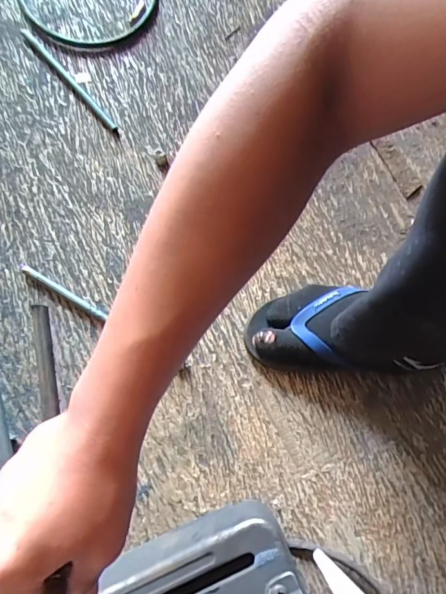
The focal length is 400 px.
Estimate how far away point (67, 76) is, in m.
0.625
